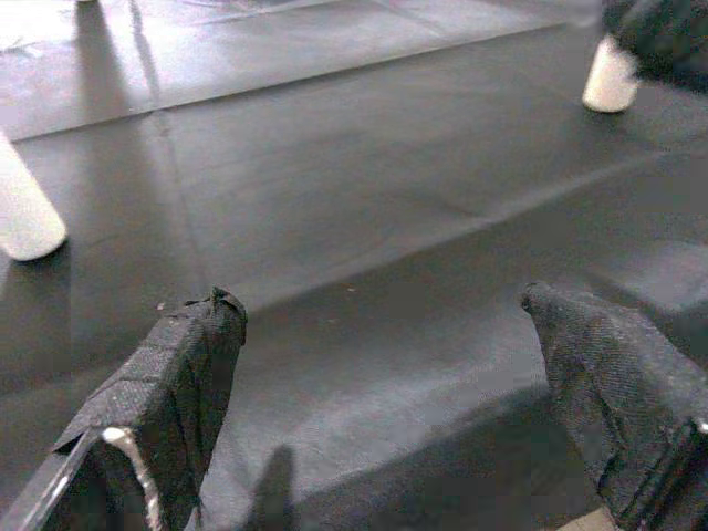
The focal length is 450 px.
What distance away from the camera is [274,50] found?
1.437 feet

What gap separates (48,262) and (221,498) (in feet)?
0.542

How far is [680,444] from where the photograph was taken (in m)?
0.060

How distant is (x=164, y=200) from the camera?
0.860 feet

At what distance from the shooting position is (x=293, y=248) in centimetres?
22.7

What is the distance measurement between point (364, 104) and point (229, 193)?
13.8cm

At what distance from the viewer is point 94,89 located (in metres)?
0.387

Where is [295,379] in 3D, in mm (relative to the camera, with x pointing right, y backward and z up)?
(-23, -170, -44)

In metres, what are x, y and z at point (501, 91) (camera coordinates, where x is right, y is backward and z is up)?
(0.112, -0.349, 0.135)

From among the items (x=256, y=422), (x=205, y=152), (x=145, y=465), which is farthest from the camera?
(x=205, y=152)

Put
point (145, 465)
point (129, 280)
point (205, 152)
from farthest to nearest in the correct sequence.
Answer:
1. point (205, 152)
2. point (129, 280)
3. point (145, 465)

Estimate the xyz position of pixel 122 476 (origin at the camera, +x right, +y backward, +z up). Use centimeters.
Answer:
(-3.2, -6.1, -2.9)

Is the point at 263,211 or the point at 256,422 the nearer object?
the point at 256,422

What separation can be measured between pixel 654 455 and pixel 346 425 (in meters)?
0.108

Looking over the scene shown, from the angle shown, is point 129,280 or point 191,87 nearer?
point 129,280

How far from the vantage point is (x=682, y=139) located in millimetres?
282

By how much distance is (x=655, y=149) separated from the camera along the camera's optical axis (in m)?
0.276

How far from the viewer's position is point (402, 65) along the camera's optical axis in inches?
15.63

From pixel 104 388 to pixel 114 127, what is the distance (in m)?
0.327

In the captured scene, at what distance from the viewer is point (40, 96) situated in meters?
0.379

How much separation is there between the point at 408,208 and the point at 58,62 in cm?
40.6
